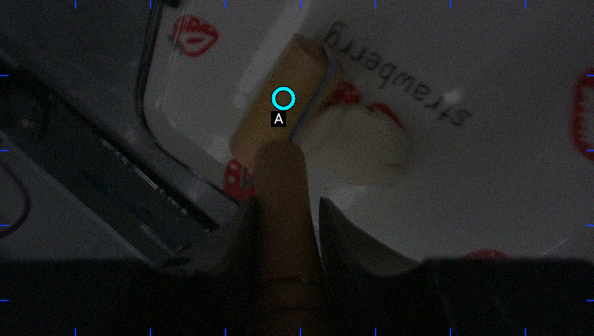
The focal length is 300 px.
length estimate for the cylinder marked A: 9.5 centimetres
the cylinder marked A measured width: 2.9 centimetres
